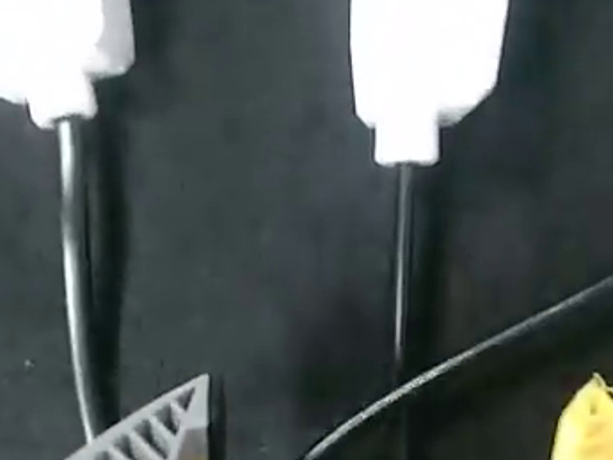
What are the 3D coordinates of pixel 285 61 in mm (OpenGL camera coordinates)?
(-4, 30, -146)

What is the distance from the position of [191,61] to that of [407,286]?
0.187ft

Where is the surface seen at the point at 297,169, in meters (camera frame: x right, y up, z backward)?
(-0.002, 0.011, -0.144)

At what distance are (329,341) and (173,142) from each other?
0.05m

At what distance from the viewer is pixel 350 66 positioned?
144 mm

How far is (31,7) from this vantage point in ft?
0.44

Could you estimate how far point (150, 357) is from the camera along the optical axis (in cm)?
14.5

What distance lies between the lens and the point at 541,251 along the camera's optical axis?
136 millimetres

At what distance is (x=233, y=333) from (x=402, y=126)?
48 millimetres

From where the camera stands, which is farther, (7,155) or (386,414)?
(7,155)

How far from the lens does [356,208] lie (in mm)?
142

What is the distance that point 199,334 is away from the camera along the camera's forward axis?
0.472 ft

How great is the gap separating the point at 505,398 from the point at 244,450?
0.05 metres

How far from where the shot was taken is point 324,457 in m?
0.13

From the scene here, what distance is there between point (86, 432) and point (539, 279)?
0.274ft

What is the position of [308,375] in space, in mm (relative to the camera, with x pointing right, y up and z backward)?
(0, -25, -140)

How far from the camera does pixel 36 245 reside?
152 mm

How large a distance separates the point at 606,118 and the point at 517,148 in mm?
14

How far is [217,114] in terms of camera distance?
0.15 meters
